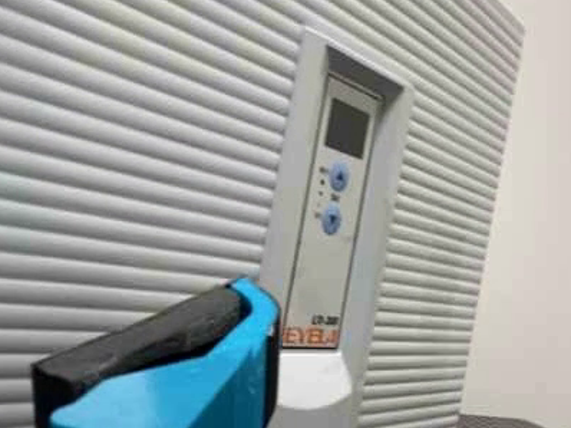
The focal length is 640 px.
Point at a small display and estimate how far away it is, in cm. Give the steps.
Location: (346, 131)
Edges: (343, 152), (351, 105)
Apparent size = √((351 − 343)² + (152 − 105)²) = 48 px
True size ≈ 2.0 cm
Depth = focal length × true size / apparent size = 640 × 2.0 / 48 = 26.7 cm
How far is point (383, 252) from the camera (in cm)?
30.0
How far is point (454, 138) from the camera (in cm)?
33.3
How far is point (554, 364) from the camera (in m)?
0.83
